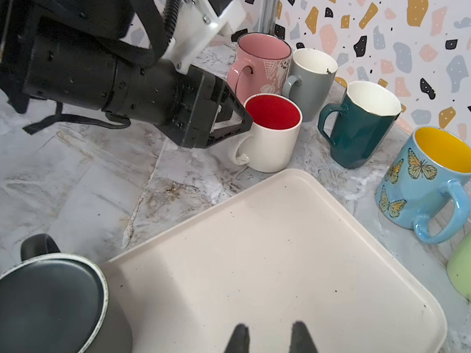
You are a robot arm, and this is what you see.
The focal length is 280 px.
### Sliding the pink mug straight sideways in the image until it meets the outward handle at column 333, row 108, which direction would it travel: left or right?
right

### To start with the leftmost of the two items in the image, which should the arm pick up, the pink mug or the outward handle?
the pink mug

